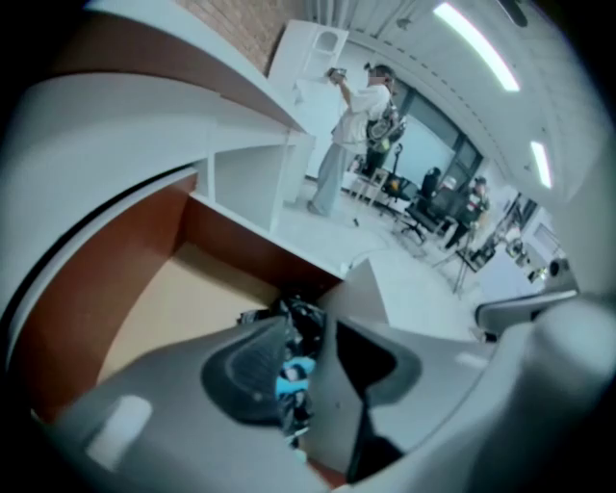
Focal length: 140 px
What distance separates the wooden drawer at (182, 288) from the camera?
(A) 0.5 ft (B) 0.4 ft
(A) 0.5 ft
2.7 ft — is the point at (410, 214) closer than that to the camera?
(A) No (B) Yes
(A) No
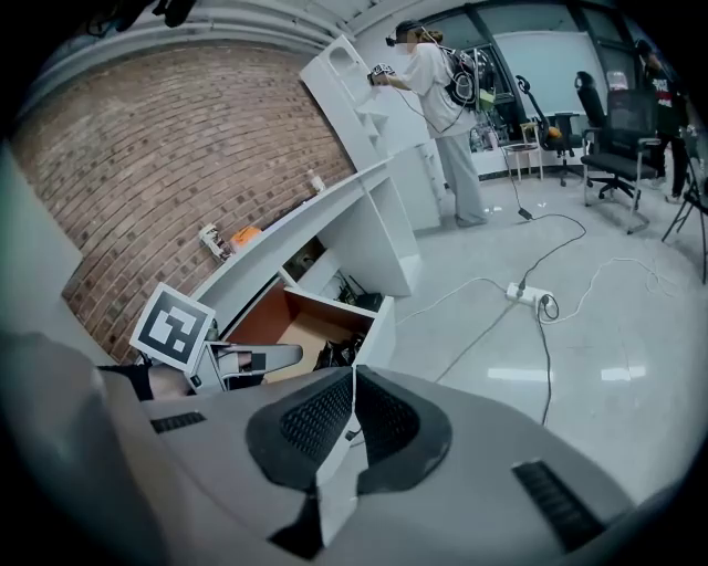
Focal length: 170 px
What distance separates the point at (485, 176) from the camera?
(A) 5.5 ft (B) 8.2 ft (C) 2.5 ft (D) 3.7 ft
(A) 5.5 ft
1 ft — is the point at (447, 154) closer than that to the camera?
(A) Yes (B) No
(B) No
